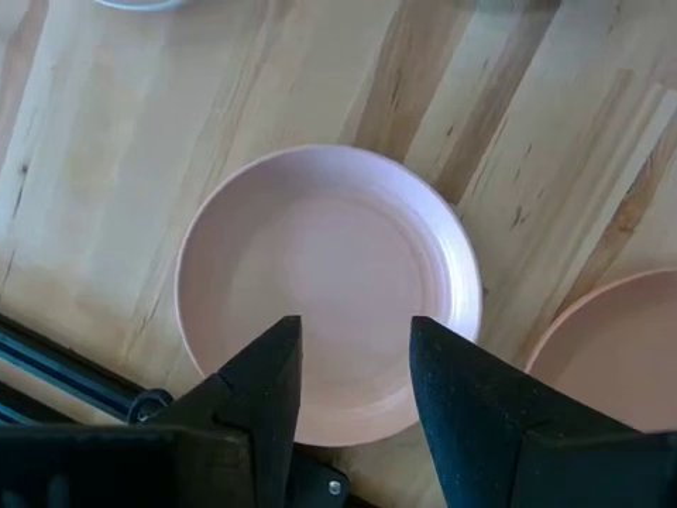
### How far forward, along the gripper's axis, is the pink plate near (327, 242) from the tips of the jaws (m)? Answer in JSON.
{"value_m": 0.199}

